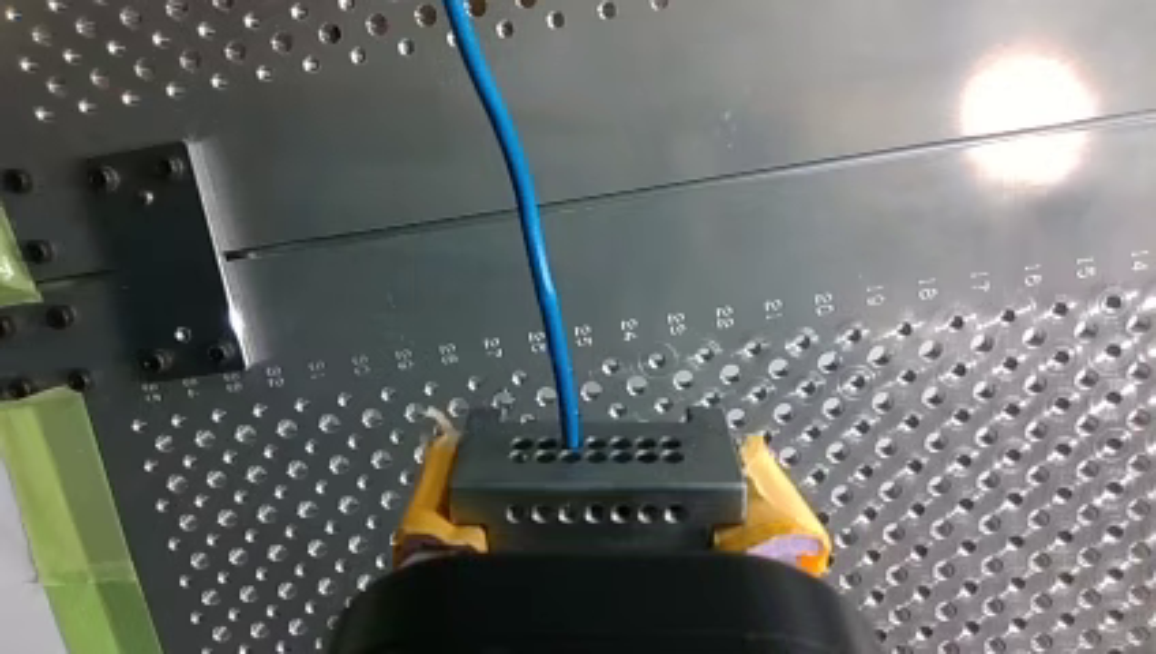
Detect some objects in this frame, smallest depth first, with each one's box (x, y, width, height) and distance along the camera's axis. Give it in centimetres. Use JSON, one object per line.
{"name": "black metal plate", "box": [87, 144, 161, 238], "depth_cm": 35.9}
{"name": "green tape", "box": [0, 207, 41, 101], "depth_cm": 36.6}
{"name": "green tape", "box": [0, 390, 161, 264], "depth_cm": 38.7}

